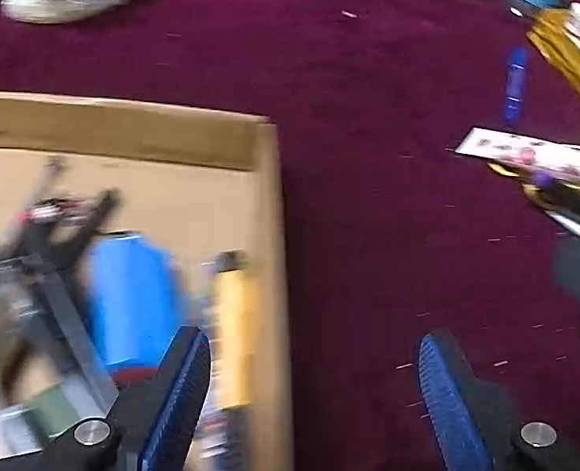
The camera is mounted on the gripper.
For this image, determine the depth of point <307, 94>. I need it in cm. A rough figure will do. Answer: 34 centimetres
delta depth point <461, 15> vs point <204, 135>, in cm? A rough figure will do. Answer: 21 centimetres
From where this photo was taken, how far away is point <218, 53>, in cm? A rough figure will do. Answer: 36 centimetres
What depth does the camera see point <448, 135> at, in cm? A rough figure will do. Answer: 34 centimetres
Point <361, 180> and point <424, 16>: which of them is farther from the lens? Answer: point <424, 16>
